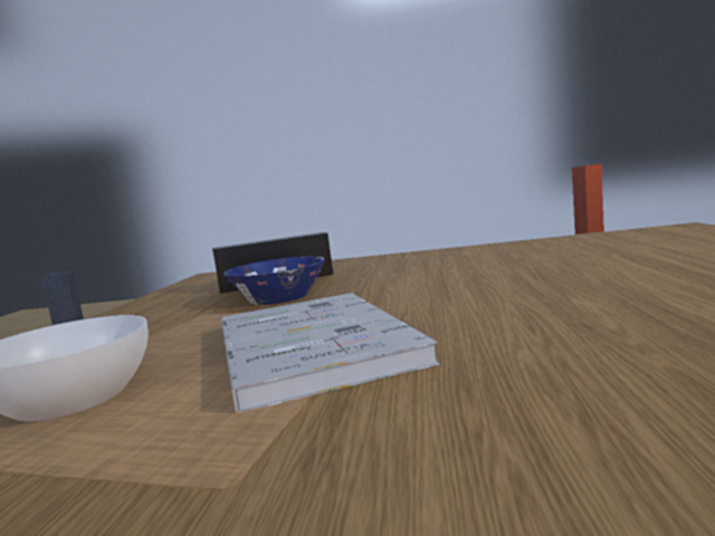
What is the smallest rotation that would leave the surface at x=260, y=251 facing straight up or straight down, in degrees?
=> 90 degrees
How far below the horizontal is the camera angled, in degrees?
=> 9 degrees
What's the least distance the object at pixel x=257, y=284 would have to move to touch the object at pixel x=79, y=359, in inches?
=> 6.7 inches
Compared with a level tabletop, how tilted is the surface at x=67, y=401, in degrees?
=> 53 degrees
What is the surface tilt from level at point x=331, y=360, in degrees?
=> 2 degrees
